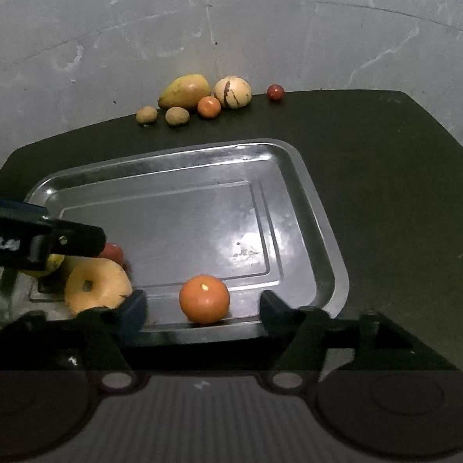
Q: If you rotated this photo by 180 degrees, would the mango be the lower of the two, compared with the orange at <205, 299>?
A: yes
Q: If a portrait-mode effect kept the foreground crisp and blurred the background, which of the orange at <205, 299> or the pale round fruit at <232, 91> would end up sharper?
A: the orange
Q: If the image were rotated 180 degrees in its own plane, which side of the yellow-orange apple would the pale round fruit at <232, 91> be on, right or left?
A: left
Q: To help a person at the camera spot the yellow-orange apple, should I tell them it's left or right of the orange at <205, 299>?
A: left
Q: Would it be accurate to say the mango is farther from the camera than the yellow-orange apple?
A: yes
